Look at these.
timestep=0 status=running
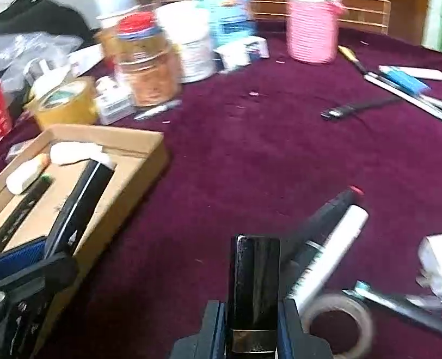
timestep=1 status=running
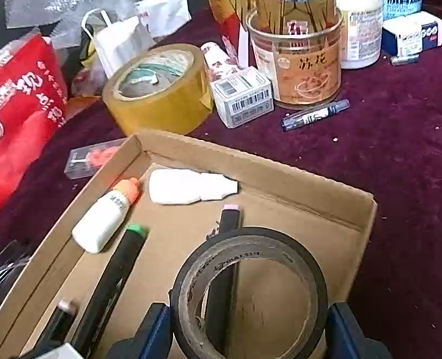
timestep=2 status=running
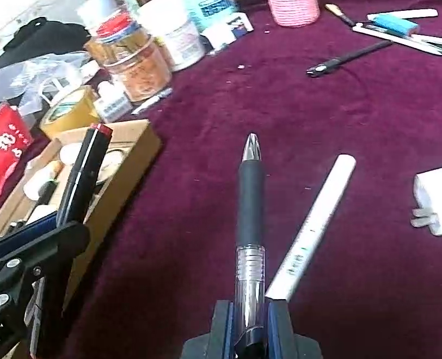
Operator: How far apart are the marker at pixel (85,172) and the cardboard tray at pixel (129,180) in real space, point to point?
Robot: 17.3cm.
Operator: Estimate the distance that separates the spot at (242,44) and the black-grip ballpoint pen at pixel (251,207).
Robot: 45.8cm.
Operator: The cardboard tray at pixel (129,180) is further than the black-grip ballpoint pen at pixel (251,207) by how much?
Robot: 21.3cm.
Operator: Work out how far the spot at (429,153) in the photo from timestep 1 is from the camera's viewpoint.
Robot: 24.5cm.
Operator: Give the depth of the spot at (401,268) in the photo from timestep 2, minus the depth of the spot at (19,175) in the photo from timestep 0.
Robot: -16.7cm.
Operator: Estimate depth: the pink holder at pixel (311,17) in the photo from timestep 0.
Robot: 47.2cm.
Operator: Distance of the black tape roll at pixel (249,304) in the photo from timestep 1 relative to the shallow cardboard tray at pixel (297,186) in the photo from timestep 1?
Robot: 8.3cm.
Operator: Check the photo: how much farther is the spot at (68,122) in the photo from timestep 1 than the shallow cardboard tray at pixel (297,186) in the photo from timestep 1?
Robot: 15.6cm.
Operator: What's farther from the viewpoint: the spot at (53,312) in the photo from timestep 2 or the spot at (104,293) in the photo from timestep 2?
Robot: The spot at (104,293) in the photo from timestep 2.
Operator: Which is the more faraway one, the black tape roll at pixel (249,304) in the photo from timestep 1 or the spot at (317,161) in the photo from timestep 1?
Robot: The spot at (317,161) in the photo from timestep 1.
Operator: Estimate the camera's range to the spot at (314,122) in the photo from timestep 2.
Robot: 34.1cm.
